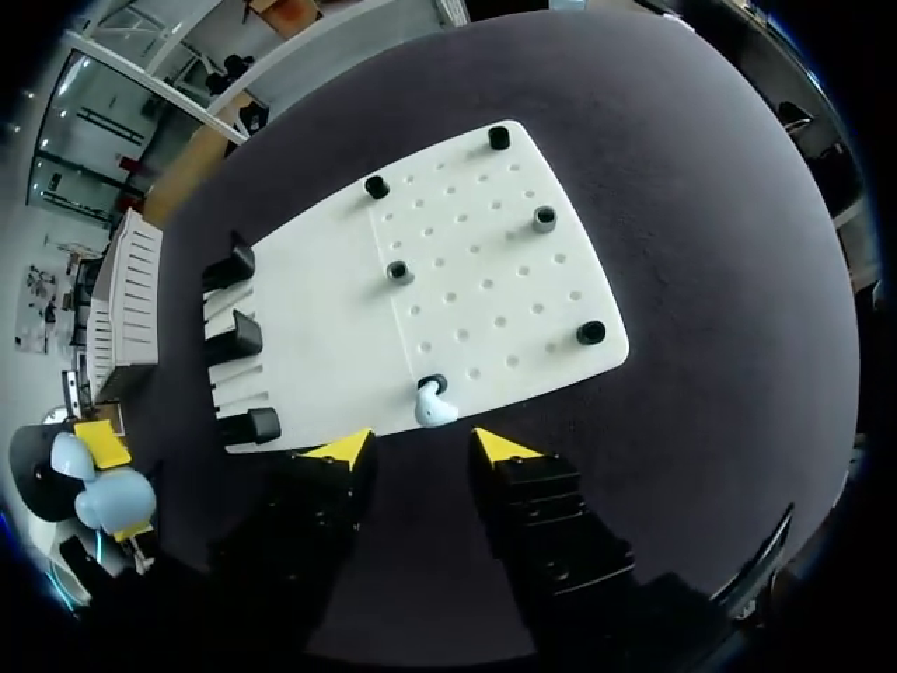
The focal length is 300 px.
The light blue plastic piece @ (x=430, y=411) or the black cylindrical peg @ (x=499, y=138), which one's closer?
The light blue plastic piece
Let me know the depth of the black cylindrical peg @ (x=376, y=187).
Approx. 16.3 cm
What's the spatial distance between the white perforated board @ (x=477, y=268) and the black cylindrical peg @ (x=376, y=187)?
Approx. 8.0 cm
